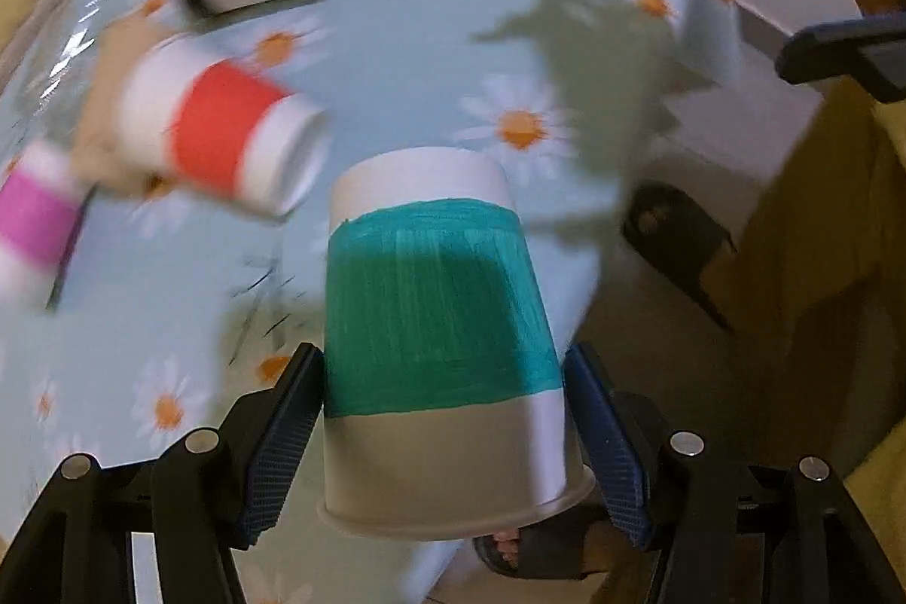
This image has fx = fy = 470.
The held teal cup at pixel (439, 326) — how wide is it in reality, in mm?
53 mm.

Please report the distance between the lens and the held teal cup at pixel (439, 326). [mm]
95 mm.

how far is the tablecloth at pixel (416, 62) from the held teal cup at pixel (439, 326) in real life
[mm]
192 mm.

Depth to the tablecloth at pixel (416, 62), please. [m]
0.248 m.

